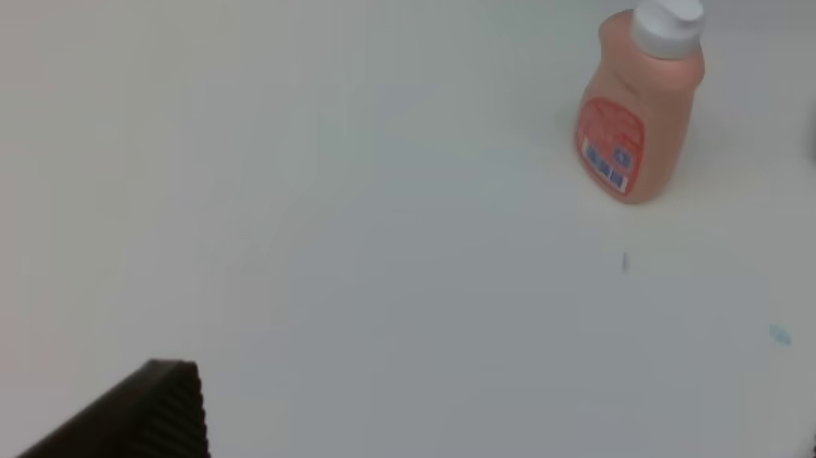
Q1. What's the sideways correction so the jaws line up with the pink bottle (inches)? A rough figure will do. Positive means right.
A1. 2

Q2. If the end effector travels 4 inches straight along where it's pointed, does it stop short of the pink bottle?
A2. Yep.

